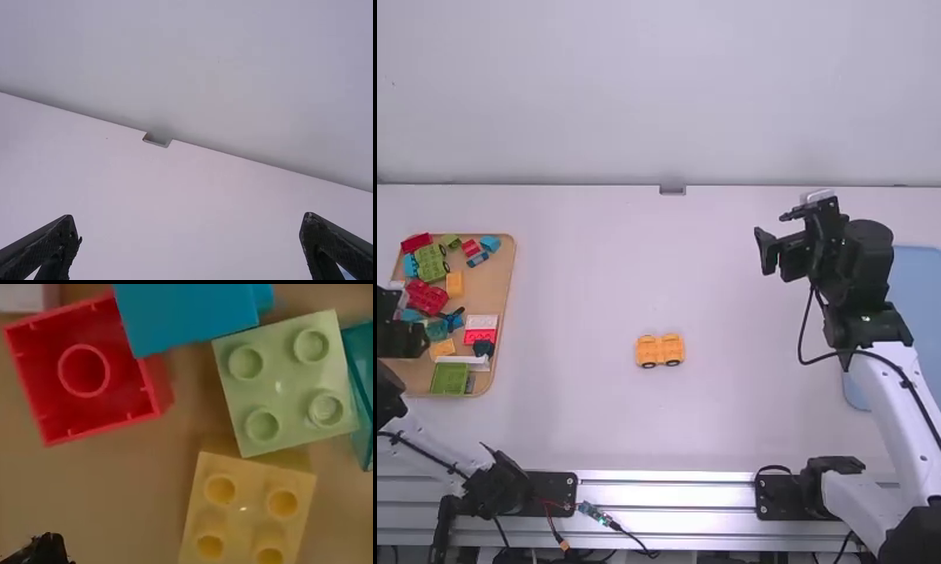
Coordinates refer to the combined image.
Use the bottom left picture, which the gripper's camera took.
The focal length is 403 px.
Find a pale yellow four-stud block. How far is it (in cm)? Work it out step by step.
Position in the image: (247, 522)
Edges: (188, 506), (304, 529)
Apparent size = √((304 - 188)² + (529 - 506)²) = 118 px
Actual size ≈ 3.2 cm
Distance from the camera = focal length × actual size / apparent size = 403 × 3.2 / 118 = 10.9 cm
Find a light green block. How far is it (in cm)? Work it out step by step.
Position in the image: (285, 383)
Edges: (225, 399), (347, 368)
Apparent size = √((347 - 225)² + (399 - 368)²) = 126 px
Actual size ≈ 3.2 cm
Distance from the camera = focal length × actual size / apparent size = 403 × 3.2 / 126 = 10.2 cm
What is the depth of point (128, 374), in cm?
10.6
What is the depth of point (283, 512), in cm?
10.8
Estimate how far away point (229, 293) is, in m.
0.089
